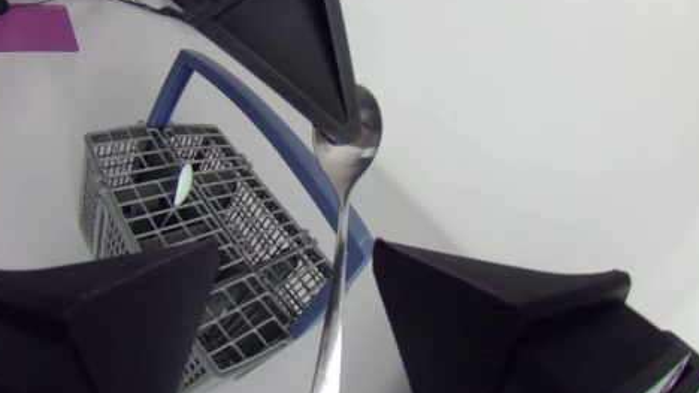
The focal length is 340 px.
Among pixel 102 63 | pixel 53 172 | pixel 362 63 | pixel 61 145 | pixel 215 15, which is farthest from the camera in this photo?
pixel 362 63

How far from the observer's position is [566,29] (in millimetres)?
531

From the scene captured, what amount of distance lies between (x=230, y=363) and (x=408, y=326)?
13.5cm

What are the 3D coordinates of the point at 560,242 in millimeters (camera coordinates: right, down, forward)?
(459, 110, 628)

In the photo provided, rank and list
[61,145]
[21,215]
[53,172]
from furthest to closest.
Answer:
[61,145], [53,172], [21,215]

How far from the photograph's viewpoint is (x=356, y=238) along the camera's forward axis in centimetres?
18.1

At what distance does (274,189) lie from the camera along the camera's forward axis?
522 mm

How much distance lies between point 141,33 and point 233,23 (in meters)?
0.759

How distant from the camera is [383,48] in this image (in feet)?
2.461

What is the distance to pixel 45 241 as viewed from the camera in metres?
0.229

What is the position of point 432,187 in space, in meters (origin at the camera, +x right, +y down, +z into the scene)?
(0.190, -0.018, 0.761)

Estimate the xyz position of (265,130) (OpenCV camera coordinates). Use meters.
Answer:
(-0.050, -0.039, 0.196)

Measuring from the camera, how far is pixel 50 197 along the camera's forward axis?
10.17 inches

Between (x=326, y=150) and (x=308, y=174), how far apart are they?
0.054 meters

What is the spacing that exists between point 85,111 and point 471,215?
756mm

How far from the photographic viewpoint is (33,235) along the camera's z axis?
222 millimetres

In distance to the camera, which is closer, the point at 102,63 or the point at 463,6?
the point at 102,63

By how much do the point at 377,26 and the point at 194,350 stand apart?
77.6cm

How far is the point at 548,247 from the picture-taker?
64.4 centimetres

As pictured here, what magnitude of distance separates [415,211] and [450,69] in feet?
1.069

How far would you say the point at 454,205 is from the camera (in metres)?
0.742

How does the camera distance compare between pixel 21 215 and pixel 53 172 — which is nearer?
pixel 21 215
